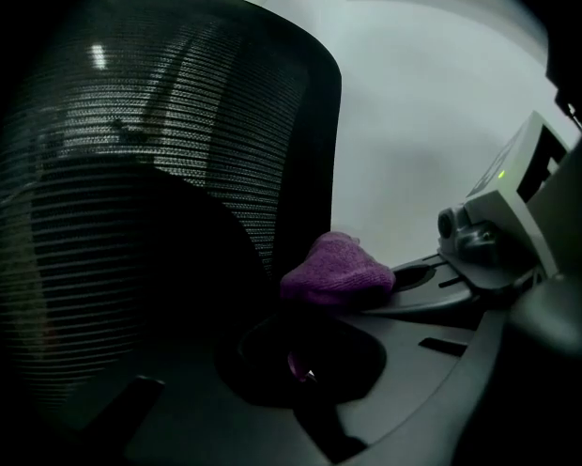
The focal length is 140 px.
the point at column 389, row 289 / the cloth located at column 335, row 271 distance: 1.7 inches.
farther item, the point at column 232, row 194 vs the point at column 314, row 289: The point at column 232, row 194.
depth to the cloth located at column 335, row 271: 3.9 inches.
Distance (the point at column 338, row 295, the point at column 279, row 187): 4.5 inches.
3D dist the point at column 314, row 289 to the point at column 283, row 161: 5.1 inches.
